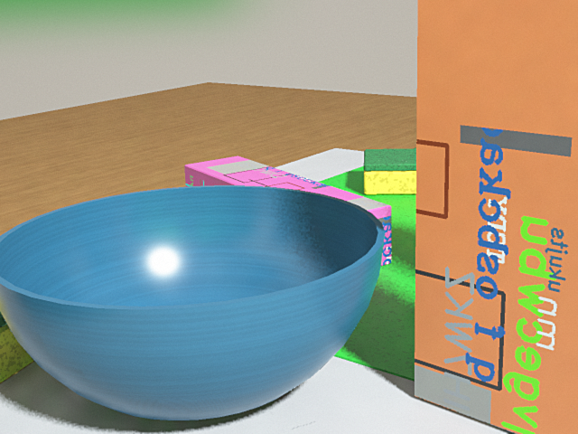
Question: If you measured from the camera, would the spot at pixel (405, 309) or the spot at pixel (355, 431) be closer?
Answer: The spot at pixel (355, 431)

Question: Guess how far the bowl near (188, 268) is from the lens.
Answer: Approximately 44.3 cm

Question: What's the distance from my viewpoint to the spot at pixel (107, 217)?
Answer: Approximately 43.0 cm

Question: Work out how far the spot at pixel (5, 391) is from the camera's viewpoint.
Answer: Approximately 38.3 cm

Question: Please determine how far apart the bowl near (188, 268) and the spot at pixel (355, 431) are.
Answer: Approximately 14.3 cm

